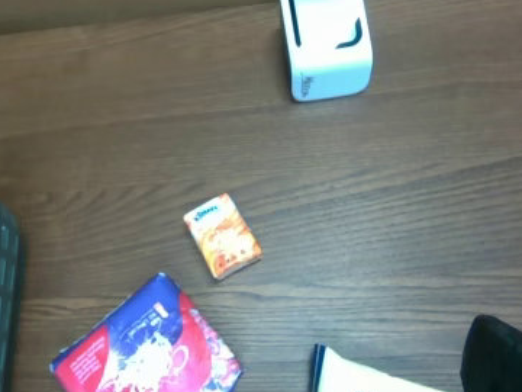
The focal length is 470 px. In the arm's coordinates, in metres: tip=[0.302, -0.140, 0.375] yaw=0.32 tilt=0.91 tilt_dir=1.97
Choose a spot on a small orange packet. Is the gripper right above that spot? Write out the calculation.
Small orange packet: pixel (226, 241)
Spot straight below the gripper: (243, 389)
Gap right in the image ≈ -0.014 m
Gap up in the image ≈ 0.134 m
Image right, in the arm's axes = (cos(yaw), sin(yaw)) = (cos(0.32), sin(0.32)) = (0.949, 0.315)
Image up, in the arm's axes = (-sin(yaw), cos(yaw)) = (-0.315, 0.949)
Move = gap right · image right + gap up · image up = -0.014 · (0.949, 0.315) + 0.134 · (-0.315, 0.949) = (-0.055, 0.123) m
Target = tip + move = (0.302, -0.140) + (-0.055, 0.123) = (0.247, -0.017) m
Distance to move = √((-0.055)² + 0.123²) = 0.135 m
Lined up (within 0.02 m)? 0.135 ≥ 0.02, so no
